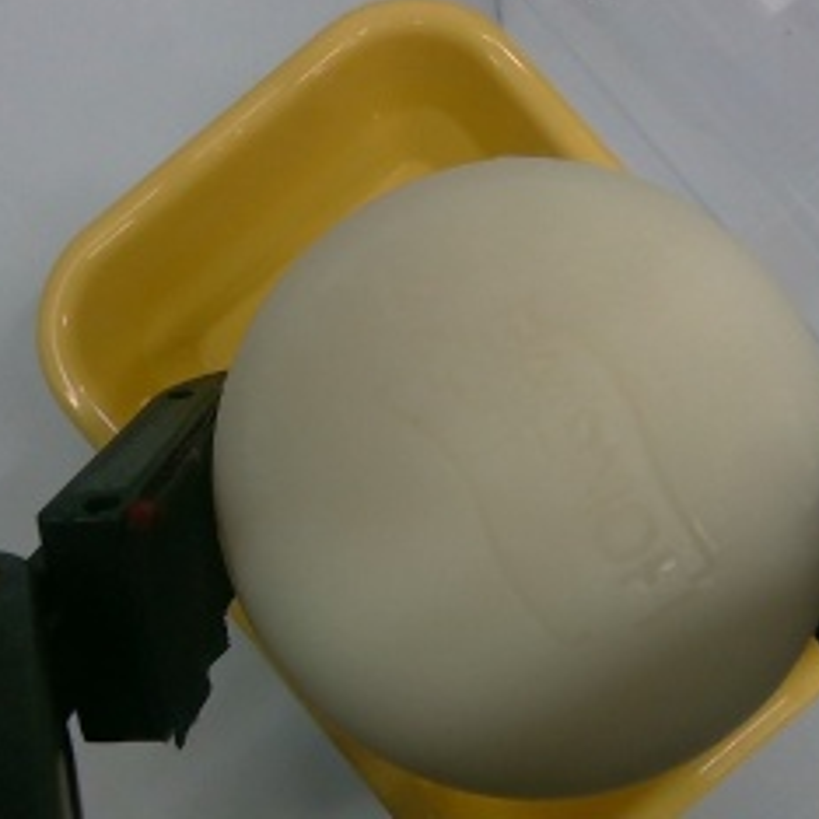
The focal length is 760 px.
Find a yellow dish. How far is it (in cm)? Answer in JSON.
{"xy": [407, 96], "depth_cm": 13.8}
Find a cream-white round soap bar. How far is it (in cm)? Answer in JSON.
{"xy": [533, 481], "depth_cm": 7.0}
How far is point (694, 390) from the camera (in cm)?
7.1
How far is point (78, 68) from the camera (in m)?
0.16
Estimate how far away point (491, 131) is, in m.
0.14
